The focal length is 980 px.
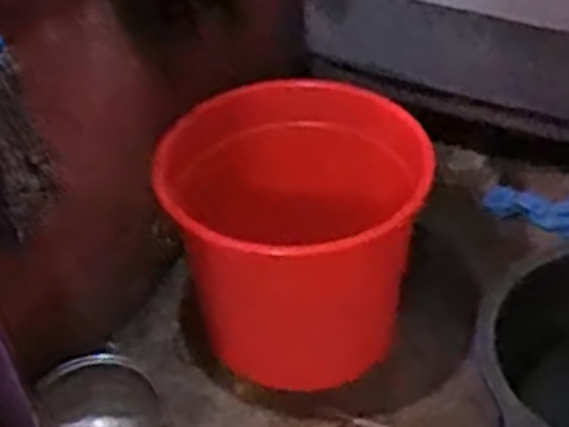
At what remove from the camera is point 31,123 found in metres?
1.409

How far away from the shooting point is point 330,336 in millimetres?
1994

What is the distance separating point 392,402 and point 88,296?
639 mm

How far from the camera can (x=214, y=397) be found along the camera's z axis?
186.2 cm

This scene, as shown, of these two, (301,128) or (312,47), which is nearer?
(301,128)

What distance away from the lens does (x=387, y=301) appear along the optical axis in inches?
79.30

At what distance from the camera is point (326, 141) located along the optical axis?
187.3 centimetres

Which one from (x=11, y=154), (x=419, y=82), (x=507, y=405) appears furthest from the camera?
(x=419, y=82)

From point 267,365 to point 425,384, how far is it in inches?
12.90

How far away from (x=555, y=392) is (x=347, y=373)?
416 mm

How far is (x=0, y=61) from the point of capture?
1296 millimetres

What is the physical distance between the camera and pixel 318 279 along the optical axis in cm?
190.7

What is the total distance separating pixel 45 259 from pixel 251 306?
0.402 m

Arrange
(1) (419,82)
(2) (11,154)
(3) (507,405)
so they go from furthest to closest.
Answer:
(1) (419,82) → (3) (507,405) → (2) (11,154)

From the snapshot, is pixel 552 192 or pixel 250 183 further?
pixel 552 192

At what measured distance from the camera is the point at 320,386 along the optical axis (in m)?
1.974

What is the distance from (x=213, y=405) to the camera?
1.845m

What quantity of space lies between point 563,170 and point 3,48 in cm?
156.1

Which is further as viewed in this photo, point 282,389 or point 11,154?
point 282,389

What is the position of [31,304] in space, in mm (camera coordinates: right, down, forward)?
(-489, 176, 1903)

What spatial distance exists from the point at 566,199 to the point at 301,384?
2.996 ft

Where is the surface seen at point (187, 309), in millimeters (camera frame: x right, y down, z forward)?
(-191, 189, 1940)

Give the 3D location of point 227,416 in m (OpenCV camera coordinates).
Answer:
(-0.106, 0.380, 1.837)
